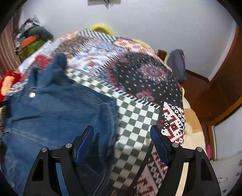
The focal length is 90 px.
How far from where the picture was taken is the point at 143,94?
228mm

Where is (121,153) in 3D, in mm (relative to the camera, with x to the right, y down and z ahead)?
(-1, 95, 150)

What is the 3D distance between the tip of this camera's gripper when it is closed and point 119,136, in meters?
0.05

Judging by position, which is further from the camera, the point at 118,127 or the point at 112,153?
the point at 118,127

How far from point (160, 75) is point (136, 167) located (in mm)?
262

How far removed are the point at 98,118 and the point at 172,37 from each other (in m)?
1.35

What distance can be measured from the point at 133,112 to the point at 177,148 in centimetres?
13.8

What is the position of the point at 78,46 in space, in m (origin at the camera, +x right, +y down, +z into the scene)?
(-0.206, -0.261, 0.352)

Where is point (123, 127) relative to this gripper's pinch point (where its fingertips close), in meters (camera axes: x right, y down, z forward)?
(0.002, 0.016, 0.049)

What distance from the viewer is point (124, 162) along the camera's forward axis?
5.55 inches

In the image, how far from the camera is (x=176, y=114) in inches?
7.70

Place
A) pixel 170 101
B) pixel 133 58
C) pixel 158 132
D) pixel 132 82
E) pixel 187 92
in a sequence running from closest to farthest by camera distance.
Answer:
pixel 158 132
pixel 170 101
pixel 132 82
pixel 133 58
pixel 187 92

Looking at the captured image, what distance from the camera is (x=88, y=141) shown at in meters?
0.09

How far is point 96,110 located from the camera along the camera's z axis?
0.539ft

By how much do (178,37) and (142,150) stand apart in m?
1.39

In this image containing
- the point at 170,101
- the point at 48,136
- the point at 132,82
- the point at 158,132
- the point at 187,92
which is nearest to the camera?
the point at 158,132

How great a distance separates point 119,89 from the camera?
0.742 feet

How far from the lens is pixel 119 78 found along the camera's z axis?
243mm

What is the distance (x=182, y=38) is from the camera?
0.85m

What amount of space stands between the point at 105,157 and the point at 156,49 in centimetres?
138.7

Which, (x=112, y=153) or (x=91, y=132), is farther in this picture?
(x=112, y=153)

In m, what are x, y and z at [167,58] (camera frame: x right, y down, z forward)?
(0.646, -0.615, 1.112)

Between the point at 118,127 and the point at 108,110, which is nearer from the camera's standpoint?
the point at 108,110

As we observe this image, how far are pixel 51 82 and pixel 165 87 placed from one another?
297 mm

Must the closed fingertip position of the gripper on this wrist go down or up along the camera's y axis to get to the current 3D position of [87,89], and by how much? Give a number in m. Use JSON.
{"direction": "up", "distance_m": 0.061}

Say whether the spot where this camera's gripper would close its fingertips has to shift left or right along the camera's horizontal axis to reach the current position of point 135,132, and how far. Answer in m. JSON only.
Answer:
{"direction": "right", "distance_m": 0.026}

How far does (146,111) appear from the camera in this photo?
20.2 centimetres
